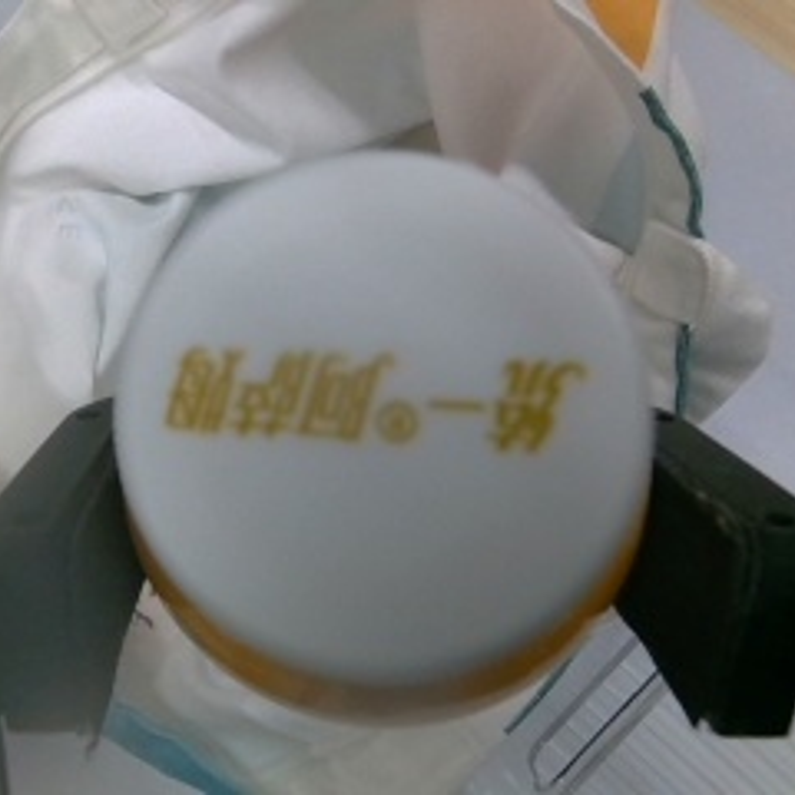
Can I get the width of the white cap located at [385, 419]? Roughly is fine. Around 5 centimeters, I'd say.
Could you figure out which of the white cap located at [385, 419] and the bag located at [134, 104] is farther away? The bag, it's more distant.
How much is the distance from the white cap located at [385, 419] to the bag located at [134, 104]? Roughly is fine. About 23 centimeters.
